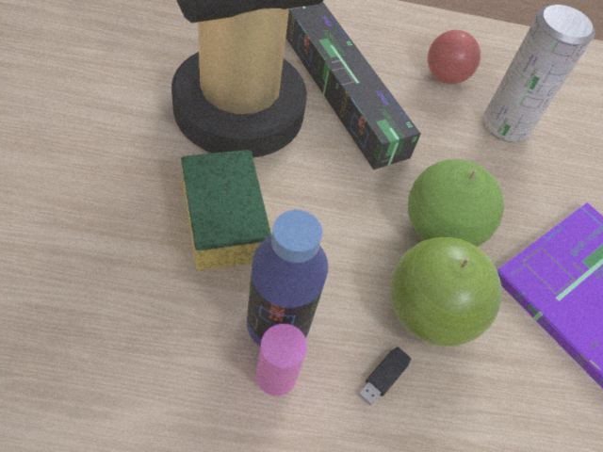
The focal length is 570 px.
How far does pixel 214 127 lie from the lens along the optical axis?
0.509 meters

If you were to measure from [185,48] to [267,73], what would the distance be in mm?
163

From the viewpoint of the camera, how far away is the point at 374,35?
0.666 meters

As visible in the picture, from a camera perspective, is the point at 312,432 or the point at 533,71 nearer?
the point at 312,432

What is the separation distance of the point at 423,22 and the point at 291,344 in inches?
18.90

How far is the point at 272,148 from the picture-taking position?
0.535 m

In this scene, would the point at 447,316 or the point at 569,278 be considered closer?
the point at 447,316

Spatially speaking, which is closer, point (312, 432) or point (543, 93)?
point (312, 432)

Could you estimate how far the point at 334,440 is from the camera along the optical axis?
405 mm

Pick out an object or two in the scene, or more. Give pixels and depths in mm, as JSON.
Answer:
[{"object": "plug", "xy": [384, 375], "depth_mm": 427}, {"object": "box", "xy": [351, 87], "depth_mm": 556}, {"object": "bottle", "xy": [287, 275], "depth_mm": 351}, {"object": "ball", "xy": [453, 56], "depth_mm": 590}]

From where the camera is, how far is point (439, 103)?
615 millimetres

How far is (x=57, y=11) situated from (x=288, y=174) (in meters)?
0.321

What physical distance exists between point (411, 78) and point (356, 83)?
101 millimetres

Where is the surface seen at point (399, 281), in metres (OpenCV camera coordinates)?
(0.074, 0.041, 0.423)

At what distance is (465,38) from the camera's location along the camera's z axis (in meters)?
0.592

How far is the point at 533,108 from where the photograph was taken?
549 millimetres

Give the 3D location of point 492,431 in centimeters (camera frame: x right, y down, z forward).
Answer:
(14.3, 15.4, 42.2)

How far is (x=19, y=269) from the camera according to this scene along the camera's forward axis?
44.9 cm
